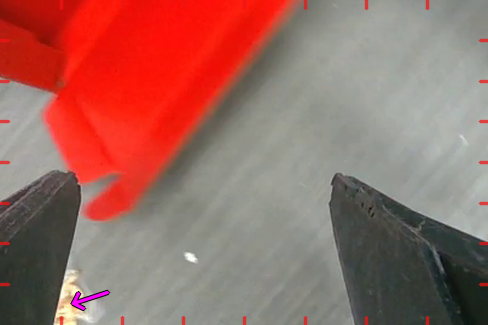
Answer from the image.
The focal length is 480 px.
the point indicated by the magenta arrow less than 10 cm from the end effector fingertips No.
